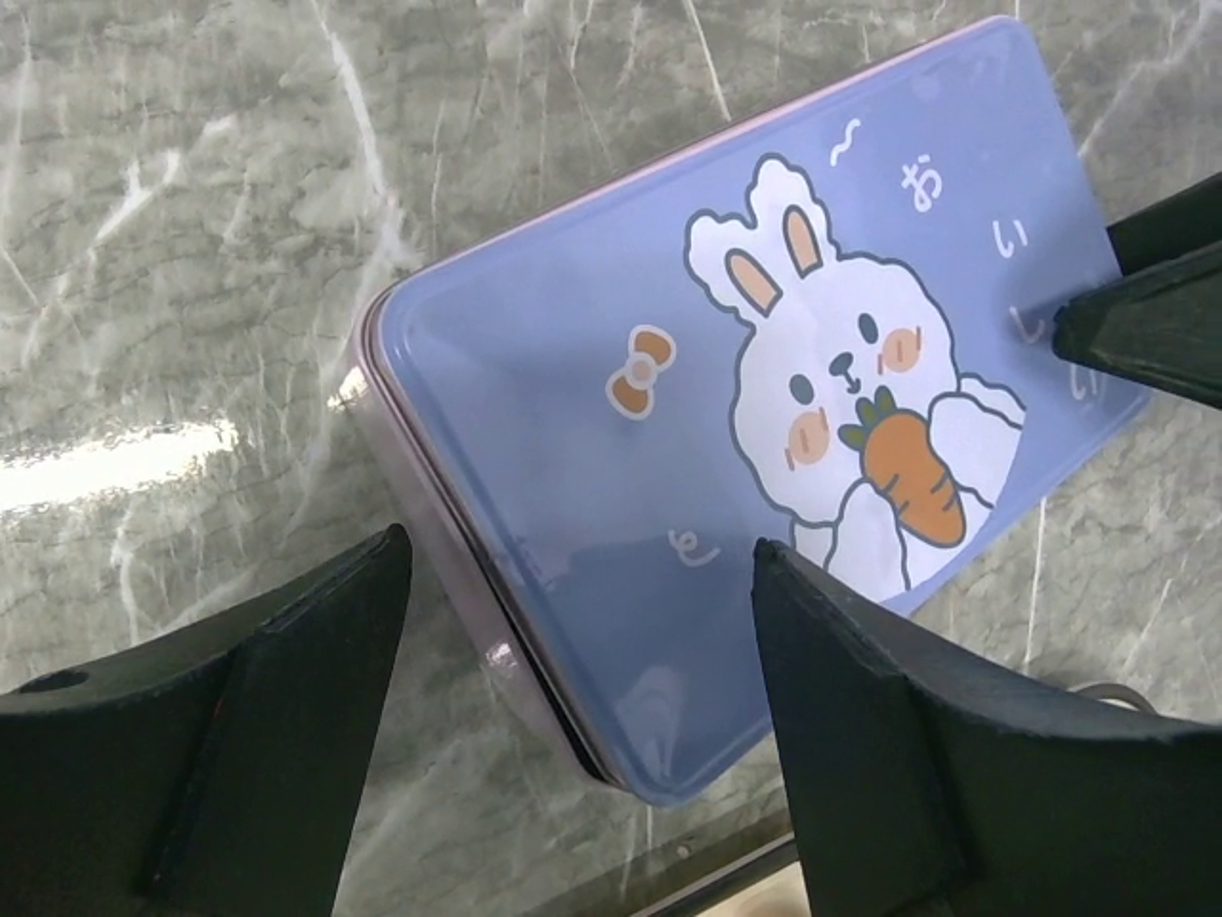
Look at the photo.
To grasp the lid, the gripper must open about 4.4in.
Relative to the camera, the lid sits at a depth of 6.2in.
